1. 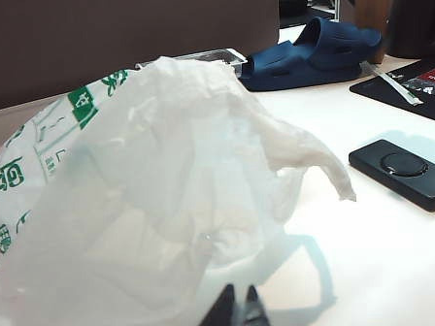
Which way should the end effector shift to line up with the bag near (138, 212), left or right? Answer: left
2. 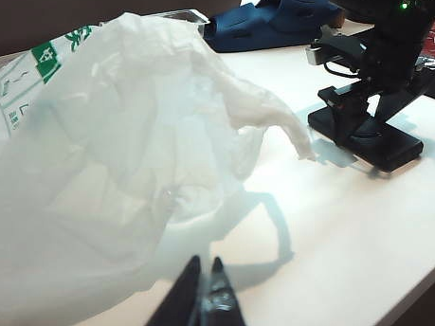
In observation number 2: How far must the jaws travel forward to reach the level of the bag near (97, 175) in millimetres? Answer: 183 millimeters
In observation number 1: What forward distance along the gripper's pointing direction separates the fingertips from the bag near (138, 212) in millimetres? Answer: 184 millimeters
